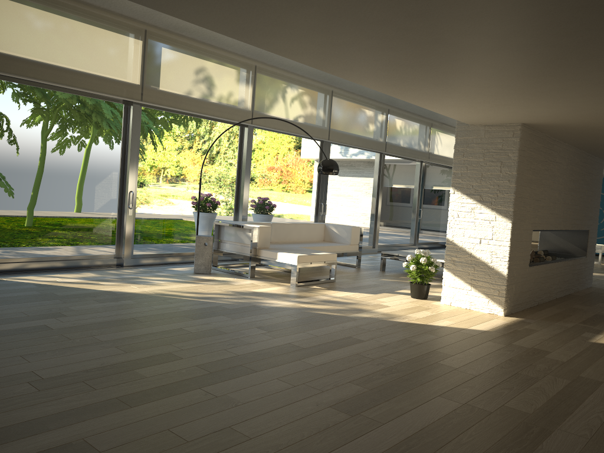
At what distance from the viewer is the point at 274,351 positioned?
11.6 feet

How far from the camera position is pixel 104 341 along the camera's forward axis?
11.5ft

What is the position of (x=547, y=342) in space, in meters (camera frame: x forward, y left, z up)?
(4.35, -2.04, -1.02)

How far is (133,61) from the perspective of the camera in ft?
20.9

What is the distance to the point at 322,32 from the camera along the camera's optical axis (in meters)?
2.81

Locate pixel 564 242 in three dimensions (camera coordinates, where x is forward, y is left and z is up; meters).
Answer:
(7.91, -3.97, -0.34)

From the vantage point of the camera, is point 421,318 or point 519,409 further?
point 421,318

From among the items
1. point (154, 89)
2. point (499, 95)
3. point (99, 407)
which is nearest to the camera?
point (99, 407)

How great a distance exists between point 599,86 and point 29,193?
5.58 m

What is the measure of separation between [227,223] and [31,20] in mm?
3134

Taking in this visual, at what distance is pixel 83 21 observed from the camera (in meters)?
5.87

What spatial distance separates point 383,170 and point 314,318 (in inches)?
262

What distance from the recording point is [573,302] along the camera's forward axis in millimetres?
6453

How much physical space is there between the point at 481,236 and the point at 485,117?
124cm

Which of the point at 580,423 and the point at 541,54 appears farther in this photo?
the point at 541,54

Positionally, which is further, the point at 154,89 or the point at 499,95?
the point at 154,89

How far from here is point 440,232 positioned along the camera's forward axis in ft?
44.1

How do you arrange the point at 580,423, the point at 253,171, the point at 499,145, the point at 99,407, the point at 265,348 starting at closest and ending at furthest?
the point at 99,407 → the point at 580,423 → the point at 265,348 → the point at 499,145 → the point at 253,171

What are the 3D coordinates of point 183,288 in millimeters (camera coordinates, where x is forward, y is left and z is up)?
(5529, 1250, -729)

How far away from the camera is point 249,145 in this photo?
7952 mm

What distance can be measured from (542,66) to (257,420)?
8.52 ft

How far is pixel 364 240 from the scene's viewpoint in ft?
34.6

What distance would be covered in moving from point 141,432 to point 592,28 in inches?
109
